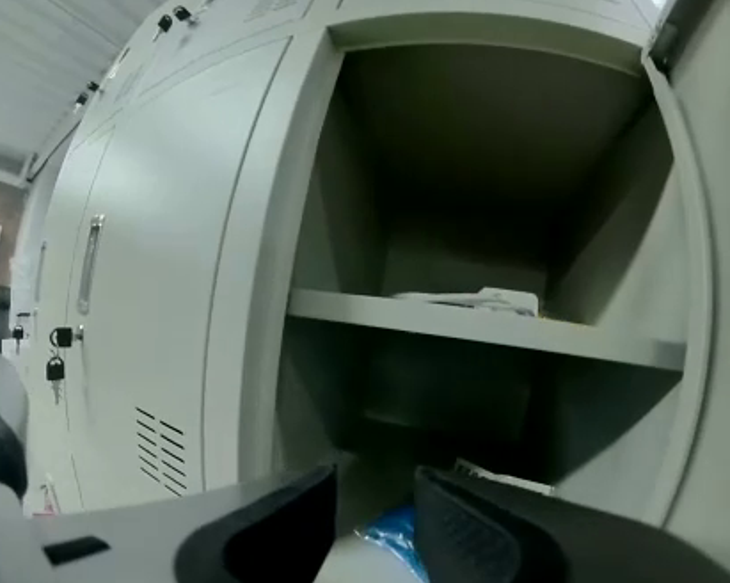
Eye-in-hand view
Input: Give the pixel coordinates of the blue bag.
Output: x=396, y=534
Input: Point to a shelf, then give the depth in millimetres.
Output: x=485, y=327, 160 millimeters
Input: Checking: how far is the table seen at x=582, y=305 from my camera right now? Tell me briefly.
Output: I can't find the table in this picture.
